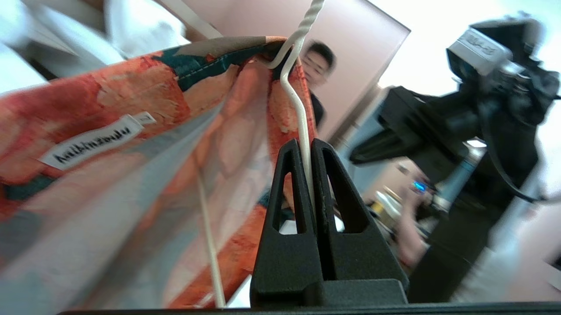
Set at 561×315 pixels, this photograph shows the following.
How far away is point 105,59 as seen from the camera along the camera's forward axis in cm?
141.4

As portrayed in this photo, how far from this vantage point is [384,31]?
2288mm

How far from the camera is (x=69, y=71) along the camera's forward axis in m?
1.397

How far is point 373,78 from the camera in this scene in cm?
241.2

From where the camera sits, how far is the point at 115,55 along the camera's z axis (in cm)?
148.5

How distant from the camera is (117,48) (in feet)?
5.162

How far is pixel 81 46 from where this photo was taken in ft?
4.583

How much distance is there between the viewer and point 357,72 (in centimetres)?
240.9

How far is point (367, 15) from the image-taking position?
226.4 cm
